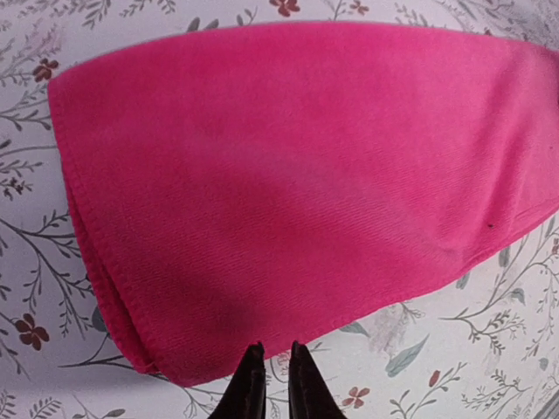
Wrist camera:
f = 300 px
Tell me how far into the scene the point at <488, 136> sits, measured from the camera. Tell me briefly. It's 14.9 centimeters away.
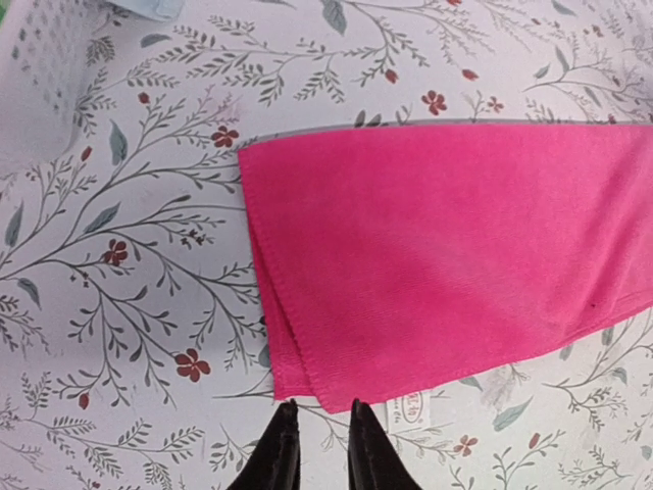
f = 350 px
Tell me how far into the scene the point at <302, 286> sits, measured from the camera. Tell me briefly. It's 17.1 centimeters away.
